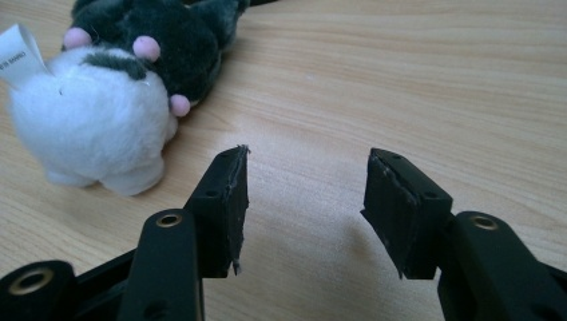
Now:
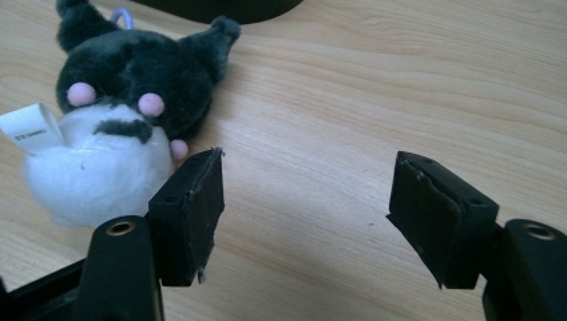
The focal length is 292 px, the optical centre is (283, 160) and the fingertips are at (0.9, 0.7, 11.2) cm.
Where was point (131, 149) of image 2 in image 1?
[117, 80]
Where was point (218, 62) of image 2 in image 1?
[224, 23]
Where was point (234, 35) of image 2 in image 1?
[243, 1]
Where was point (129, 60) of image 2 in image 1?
[127, 11]
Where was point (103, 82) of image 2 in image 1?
[100, 28]
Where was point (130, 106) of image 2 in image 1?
[125, 50]
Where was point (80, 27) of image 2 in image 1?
out of view
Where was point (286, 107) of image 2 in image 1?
[301, 71]
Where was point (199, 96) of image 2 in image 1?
[202, 50]
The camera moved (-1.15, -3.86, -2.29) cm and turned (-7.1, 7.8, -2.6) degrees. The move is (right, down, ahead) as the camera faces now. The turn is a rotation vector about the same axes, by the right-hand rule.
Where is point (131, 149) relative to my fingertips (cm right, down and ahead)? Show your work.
Same point in image 1: (117, 80)
Lens distortion: small
Without the rotation = (117, 80) rotated by (7.1, -7.8, 2.6) degrees = (55, 20)
Shift in y = 20 - 149 = -129 px
Pixels from centre = 20 - 160 = -140 px
Depth = (focal length * move down - pixels from centre * move ahead) / shift = (292 * (-3.86) - (-140) * (-2.29)) / (-129) = (-1127.12 - 320.6) / (-129) = -1447.72 / (-129) = 11.2 cm
Right of the camera = (x - centre x) * depth / focal length = (131 - 283) * 11.2 / 292 = -5.8 cm
Down from the camera = (y - centre y) * depth / focal length = (149 - 160) * 11.2 / 292 = -0.4 cm
From the fingertips = (right, down, depth) - fingertips = (-5.8, -0.4, 11.2) - (0.9, 0.7, 11.2) = (-6.7, -1.1, 0.0) cm
Between the fingers? no
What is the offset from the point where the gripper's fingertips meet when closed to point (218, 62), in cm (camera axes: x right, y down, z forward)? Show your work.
Same point in image 1: (224, 23)
Lens distortion: small
Without the rotation = (224, 23) rotated by (7.1, -7.8, 2.6) degrees = (183, -35)
Shift in y = -35 - 62 = -97 px
Pixels from centre = -35 - 160 = -195 px
Depth = (focal length * move down - pixels from centre * move ahead) / shift = (292 * (-3.86) - (-195) * (-2.29)) / (-97) = (-1127.12 - 446.55) / (-97) = -1573.67 / (-97) = 16.2 cm
Right of the camera = (x - centre x) * depth / focal length = (218 - 283) * 16.2 / 292 = -3.6 cm
Down from the camera = (y - centre y) * depth / focal length = (62 - 160) * 16.2 / 292 = -5.4 cm
From the fingertips = (right, down, depth) - fingertips = (-3.6, -5.4, 16.2) - (0.9, 0.7, 11.2) = (-4.5, -6.1, 5.0) cm
Between the fingers? no
